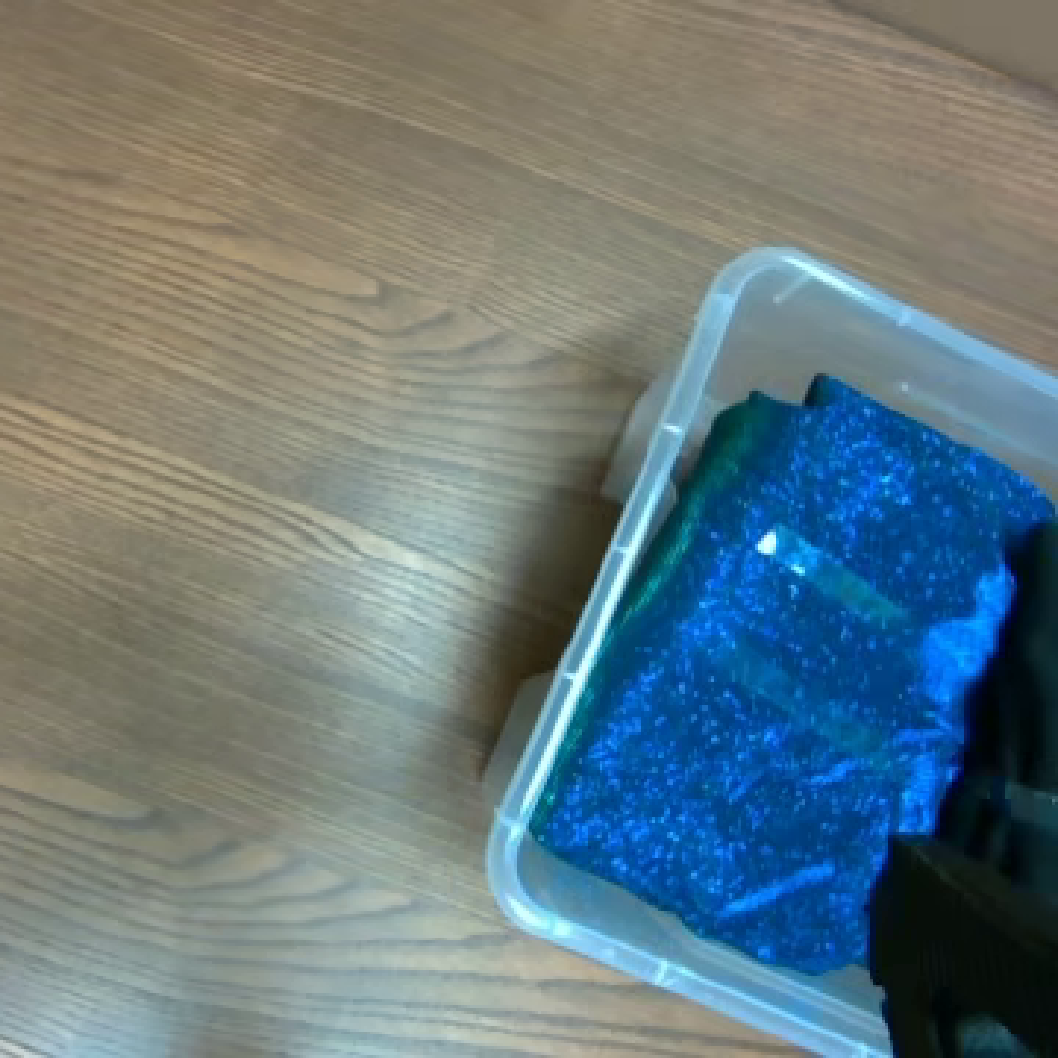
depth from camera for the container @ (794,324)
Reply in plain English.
The z-distance from the camera to the container @ (794,324) is 39.5 centimeters.
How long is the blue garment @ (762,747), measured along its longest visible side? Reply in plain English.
From one end to the other, the blue garment @ (762,747) is roughly 21.1 centimeters.
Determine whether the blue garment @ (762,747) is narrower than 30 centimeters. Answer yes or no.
yes
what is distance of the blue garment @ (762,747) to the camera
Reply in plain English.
Along the camera's viewing axis, the blue garment @ (762,747) is 36.2 centimeters out.
